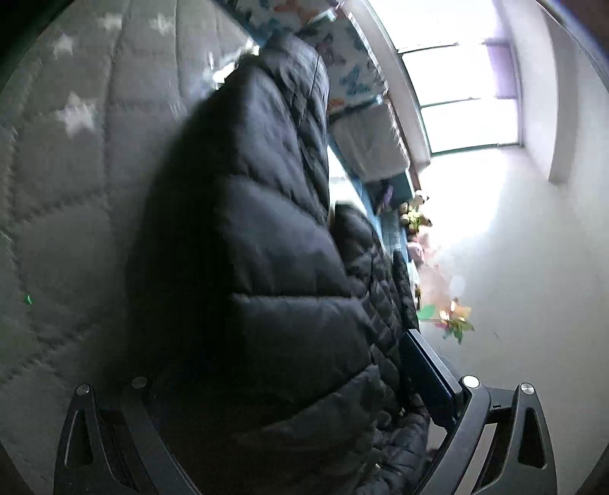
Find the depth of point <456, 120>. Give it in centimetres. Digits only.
187.3
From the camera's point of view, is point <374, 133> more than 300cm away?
No
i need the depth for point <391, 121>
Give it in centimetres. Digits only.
126.5
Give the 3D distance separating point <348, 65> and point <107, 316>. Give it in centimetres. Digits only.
151.8
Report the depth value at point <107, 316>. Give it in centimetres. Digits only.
6.6
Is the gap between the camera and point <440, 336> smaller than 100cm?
No
